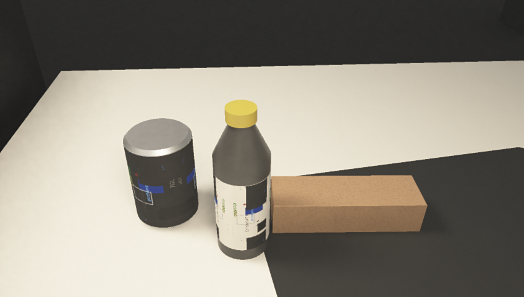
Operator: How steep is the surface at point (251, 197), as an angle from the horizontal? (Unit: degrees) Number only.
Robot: 90
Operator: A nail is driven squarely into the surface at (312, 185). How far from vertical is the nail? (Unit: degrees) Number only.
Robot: 0
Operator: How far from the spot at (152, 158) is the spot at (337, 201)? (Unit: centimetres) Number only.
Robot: 20.6
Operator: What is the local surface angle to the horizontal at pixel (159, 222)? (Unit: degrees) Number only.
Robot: 90
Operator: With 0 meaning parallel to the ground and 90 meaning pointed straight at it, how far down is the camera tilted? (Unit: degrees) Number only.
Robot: 34
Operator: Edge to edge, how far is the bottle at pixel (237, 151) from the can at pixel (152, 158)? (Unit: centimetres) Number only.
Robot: 4.1
